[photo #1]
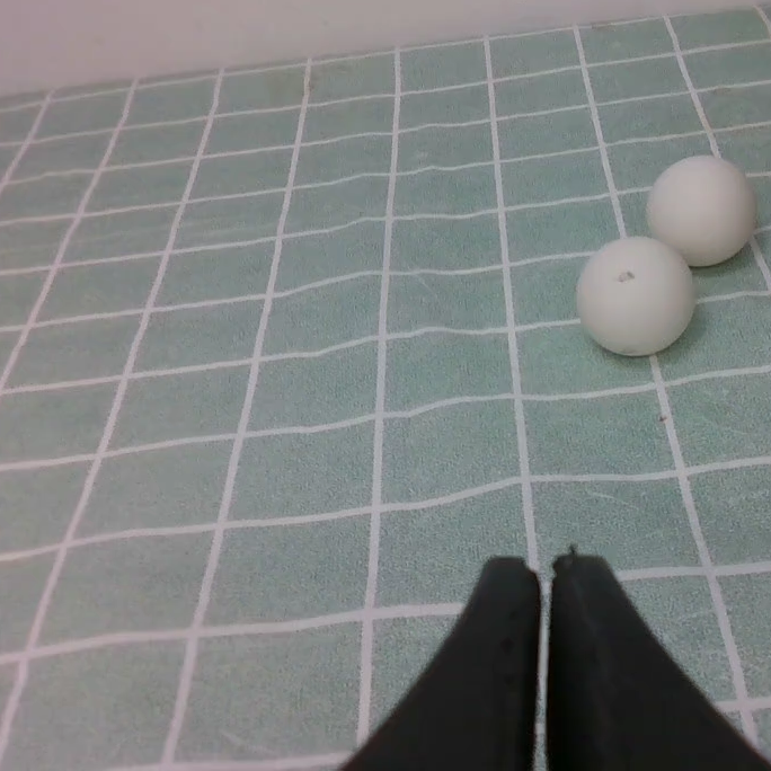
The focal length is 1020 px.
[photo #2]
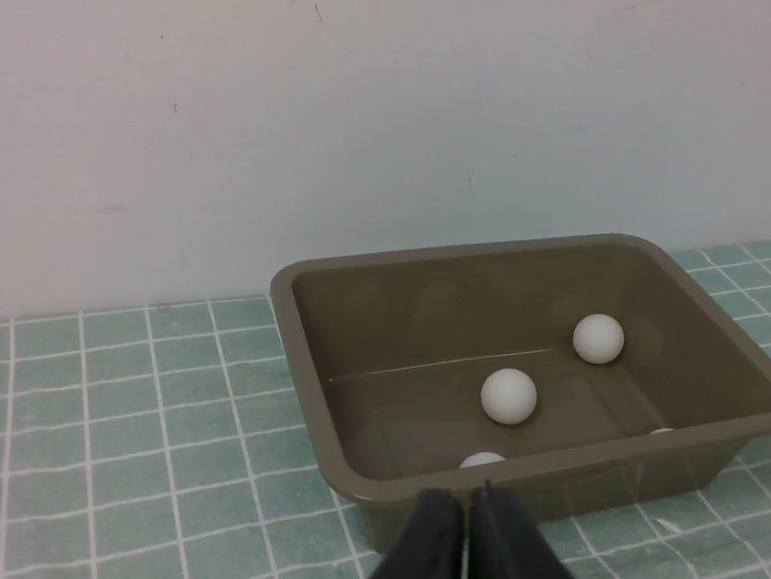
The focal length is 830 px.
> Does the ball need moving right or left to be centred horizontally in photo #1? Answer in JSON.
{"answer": "left"}
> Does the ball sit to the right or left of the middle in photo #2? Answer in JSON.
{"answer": "right"}
